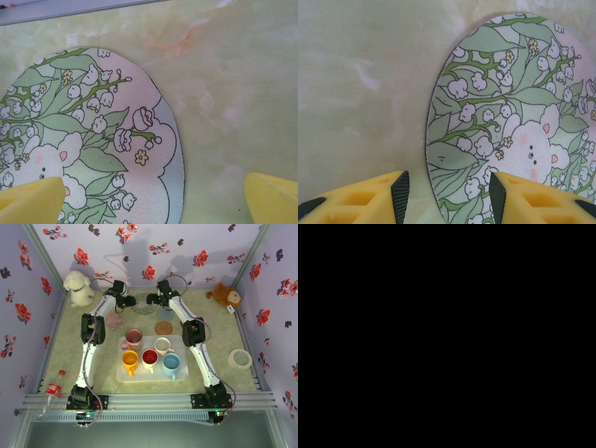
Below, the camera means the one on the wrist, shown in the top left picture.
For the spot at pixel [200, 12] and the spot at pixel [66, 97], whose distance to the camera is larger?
the spot at pixel [66, 97]
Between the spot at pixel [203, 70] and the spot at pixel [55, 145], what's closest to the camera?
the spot at pixel [203, 70]
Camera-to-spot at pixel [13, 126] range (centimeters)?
about 15.5 centimetres
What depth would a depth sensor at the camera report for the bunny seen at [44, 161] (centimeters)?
about 13.7 centimetres
